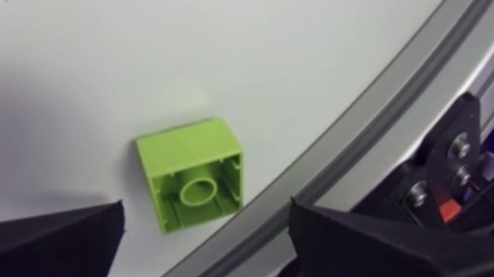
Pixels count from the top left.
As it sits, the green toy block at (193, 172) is 21 millimetres tall.
